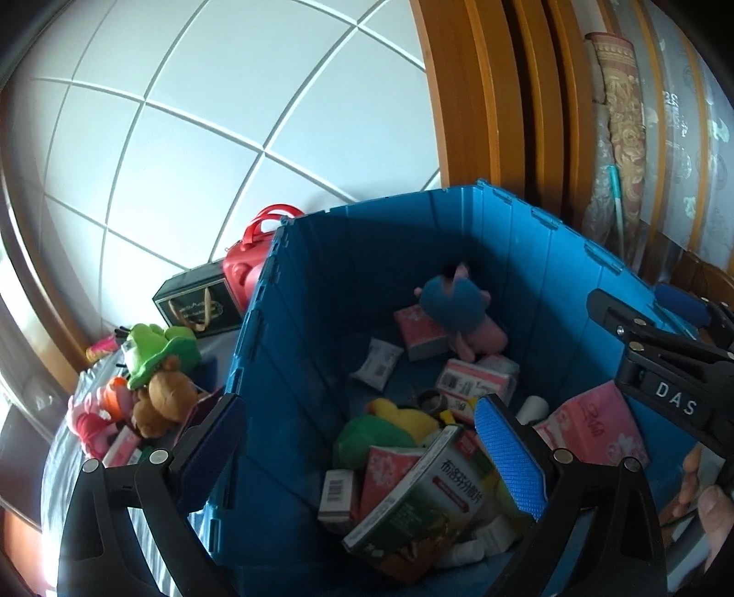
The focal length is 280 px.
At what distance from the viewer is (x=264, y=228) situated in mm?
644

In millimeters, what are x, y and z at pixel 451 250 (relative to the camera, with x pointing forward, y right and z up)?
(568, 190, 135)

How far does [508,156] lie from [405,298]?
0.432 meters

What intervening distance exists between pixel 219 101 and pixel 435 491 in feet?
2.814

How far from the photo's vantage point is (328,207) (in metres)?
0.722

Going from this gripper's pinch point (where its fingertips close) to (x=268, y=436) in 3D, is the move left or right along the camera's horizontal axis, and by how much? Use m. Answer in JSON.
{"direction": "left", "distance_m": 0.070}

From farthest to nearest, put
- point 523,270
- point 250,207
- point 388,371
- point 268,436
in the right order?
point 250,207 > point 388,371 > point 523,270 > point 268,436

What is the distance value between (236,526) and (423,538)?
0.507 feet

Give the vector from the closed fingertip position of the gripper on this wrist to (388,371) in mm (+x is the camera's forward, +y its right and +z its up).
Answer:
(406, 51, -76)

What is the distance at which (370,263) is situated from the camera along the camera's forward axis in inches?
22.26

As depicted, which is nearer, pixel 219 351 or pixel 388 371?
pixel 388 371

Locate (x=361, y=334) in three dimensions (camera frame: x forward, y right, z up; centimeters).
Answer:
(64.2, -0.1, -4.7)

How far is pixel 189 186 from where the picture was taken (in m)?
0.617

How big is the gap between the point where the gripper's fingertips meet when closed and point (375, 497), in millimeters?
153

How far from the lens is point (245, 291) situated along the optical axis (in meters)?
0.637

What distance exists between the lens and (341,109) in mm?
567

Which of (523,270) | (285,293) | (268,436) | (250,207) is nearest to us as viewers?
(268,436)

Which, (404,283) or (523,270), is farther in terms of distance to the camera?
(404,283)

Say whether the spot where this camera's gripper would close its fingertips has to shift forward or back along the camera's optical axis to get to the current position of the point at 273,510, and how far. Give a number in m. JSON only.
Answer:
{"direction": "forward", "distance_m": 0.024}

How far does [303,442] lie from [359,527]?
10.0cm

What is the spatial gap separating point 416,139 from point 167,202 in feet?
2.353

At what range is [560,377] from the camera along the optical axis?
0.332 metres

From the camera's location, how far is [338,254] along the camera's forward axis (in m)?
0.548

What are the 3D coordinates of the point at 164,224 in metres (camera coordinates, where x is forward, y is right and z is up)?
(0.661, -0.590, 0.266)

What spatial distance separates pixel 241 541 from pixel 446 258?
0.583 metres

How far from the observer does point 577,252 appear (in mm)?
269

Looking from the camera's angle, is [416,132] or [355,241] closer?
[355,241]
